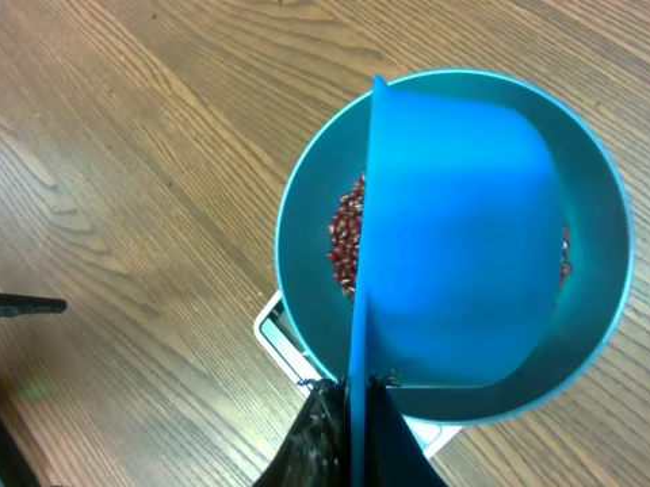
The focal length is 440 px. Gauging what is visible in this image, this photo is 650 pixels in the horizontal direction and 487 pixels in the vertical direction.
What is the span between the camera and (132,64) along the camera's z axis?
429 mm

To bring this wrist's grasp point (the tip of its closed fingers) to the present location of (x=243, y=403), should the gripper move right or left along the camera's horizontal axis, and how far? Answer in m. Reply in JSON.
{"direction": "left", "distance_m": 0.071}

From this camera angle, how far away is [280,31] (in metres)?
0.37

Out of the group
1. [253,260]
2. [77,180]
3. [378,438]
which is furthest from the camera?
[77,180]

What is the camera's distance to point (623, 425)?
24.8 centimetres

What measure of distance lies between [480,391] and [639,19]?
25.6 cm

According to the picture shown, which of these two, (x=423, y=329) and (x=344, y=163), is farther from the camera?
(x=344, y=163)

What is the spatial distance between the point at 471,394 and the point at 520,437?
9.8 cm

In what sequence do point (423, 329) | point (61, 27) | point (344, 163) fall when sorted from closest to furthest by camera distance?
point (423, 329)
point (344, 163)
point (61, 27)

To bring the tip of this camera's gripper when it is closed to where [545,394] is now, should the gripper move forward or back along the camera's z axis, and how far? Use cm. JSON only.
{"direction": "forward", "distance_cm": 8.3}

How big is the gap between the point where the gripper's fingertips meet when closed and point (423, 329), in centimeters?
2.2

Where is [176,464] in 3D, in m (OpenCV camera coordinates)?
(-0.120, 0.181, 0.369)

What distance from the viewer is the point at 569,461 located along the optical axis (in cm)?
25.8

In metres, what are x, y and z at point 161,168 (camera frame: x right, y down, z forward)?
(-0.144, -0.067, 0.402)

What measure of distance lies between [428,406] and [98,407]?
331mm

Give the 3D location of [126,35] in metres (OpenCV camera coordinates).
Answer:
(-0.190, -0.200, 0.435)

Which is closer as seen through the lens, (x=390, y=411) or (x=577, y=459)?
(x=390, y=411)

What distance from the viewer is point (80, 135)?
0.45m

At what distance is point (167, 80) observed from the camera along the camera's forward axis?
410mm

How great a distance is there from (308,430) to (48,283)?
0.46m

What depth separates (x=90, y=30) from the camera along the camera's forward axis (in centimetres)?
45.5

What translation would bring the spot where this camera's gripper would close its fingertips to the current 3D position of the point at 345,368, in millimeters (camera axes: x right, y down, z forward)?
(3, 29, 129)

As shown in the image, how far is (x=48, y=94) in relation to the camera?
47.0cm

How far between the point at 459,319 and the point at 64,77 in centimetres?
50.3

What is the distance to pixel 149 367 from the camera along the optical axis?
0.39 metres

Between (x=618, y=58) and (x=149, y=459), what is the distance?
46.5 cm

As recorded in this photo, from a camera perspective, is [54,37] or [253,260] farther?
[54,37]
